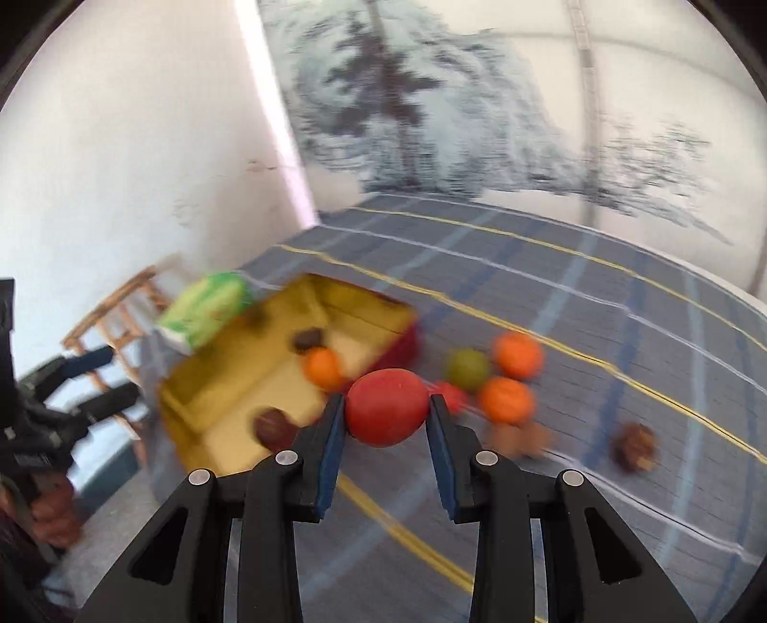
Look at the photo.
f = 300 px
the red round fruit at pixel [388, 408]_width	0.032 m
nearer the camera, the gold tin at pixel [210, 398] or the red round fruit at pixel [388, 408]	the red round fruit
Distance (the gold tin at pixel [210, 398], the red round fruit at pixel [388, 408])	0.271 m
